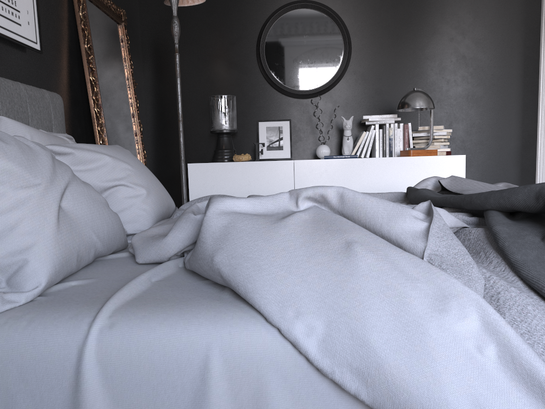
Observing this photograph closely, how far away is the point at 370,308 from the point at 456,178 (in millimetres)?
1709

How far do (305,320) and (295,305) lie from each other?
0.04 metres

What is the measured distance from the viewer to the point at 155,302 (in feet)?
3.49

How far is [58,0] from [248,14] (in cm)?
207

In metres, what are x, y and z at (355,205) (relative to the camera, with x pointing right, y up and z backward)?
(0.22, 0.02, -1.24)

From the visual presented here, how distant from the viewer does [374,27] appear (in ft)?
15.0

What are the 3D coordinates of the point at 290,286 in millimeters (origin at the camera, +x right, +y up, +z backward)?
(39, -152, -995)

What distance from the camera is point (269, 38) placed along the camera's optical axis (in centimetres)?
457

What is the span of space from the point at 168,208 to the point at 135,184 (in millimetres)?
277

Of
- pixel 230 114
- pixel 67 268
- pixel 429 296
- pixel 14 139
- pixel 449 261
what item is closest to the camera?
pixel 429 296

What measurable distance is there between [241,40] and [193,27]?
0.49 metres

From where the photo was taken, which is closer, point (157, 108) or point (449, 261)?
point (449, 261)

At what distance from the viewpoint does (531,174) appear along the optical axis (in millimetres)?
4687

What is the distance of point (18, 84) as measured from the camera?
2.21 m

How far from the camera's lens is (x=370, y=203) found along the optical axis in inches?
48.1

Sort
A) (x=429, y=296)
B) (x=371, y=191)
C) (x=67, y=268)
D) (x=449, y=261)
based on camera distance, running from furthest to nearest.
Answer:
(x=371, y=191) > (x=67, y=268) > (x=449, y=261) > (x=429, y=296)

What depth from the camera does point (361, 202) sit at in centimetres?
123

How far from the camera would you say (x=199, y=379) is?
96 centimetres

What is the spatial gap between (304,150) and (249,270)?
3.78 meters

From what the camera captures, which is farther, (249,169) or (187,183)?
(187,183)

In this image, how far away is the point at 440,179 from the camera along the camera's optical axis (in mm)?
2452

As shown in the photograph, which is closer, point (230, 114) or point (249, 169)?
point (249, 169)

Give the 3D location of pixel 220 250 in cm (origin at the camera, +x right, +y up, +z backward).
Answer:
(-12, -9, -112)
